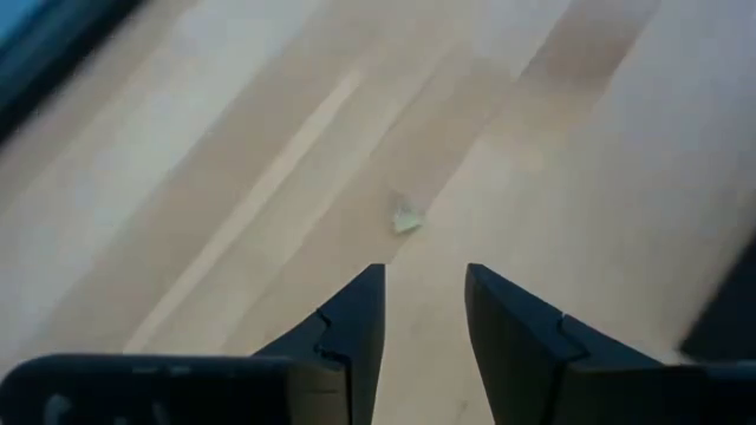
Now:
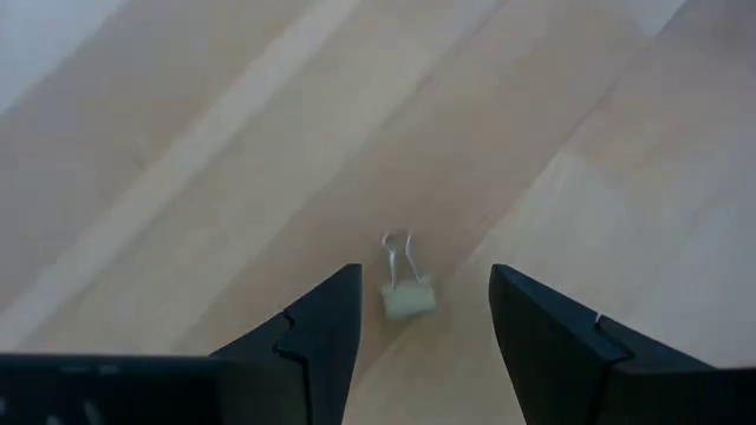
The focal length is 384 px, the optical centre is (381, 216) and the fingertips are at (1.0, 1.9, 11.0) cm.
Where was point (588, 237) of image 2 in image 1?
[490, 190]
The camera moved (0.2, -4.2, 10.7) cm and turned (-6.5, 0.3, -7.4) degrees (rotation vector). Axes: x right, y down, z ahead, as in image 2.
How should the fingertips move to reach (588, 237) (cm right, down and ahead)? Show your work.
Same point in image 1: (490, 190)
Lens distortion: small
Corrected for the turn = (490, 190) rotated by (6.5, -0.3, 7.4) degrees = (494, 160)
Shift in x = 494 - 588 = -94 px
Pixels from centre = 494 - 381 = 113 px
Depth = (focal length · move right - pixels from centre · move ahead) / shift = (384 · 0.2 - 113 · 10.7) / (-94) = (76.8 - 1209.1) / (-94) = -1132.3 / (-94) = 12.0 cm
Right of the camera = (x - centre x) · depth / focal length = (588 - 381) · 12.0 / 384 = 6.5 cm
Down from the camera = (y - centre y) · depth / focal length = (237 - 216) · 12.0 / 384 = 0.7 cm
From the fingertips = (right, down, depth) - fingertips = (6.5, 0.7, 12.0) - (1.0, 1.9, 11.0) = (5.5, -1.2, 1.0) cm
Between the fingers? no
